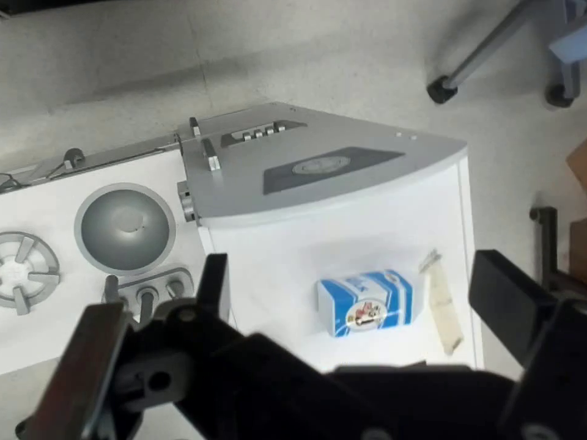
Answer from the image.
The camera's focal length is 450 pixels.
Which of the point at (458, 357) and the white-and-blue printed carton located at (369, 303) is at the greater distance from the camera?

the point at (458, 357)

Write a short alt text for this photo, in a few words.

Robot gripper above a toy kitchen and a carton

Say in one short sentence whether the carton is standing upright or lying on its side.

The carton is lying on its side.

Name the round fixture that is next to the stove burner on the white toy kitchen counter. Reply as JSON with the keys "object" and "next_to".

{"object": "grey sink basin", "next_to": "stove burner"}

